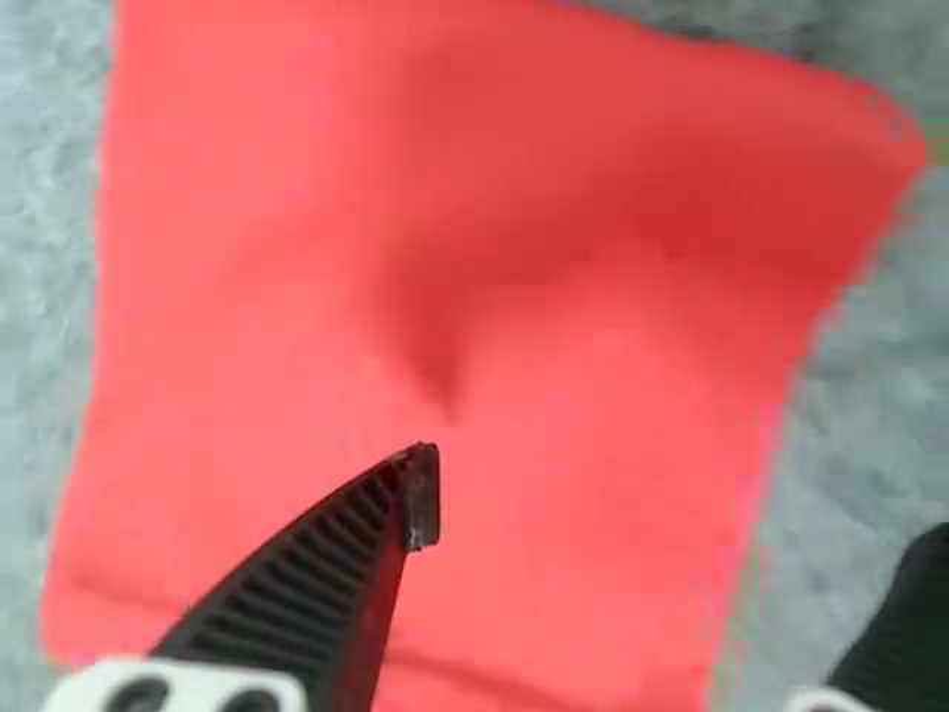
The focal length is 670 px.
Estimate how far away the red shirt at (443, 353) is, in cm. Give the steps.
Real size ≈ 16.8 cm
Edge pixels: (98, 311), (787, 395)
Size in pixels = √((787 - 98)² + (395 - 311)²) = 694 px
Distance = focal length × real size / size in pixels = 670 × 16.8 / 694 = 16.2 cm
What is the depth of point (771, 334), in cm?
15.0
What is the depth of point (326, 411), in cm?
16.9
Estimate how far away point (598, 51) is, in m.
0.14
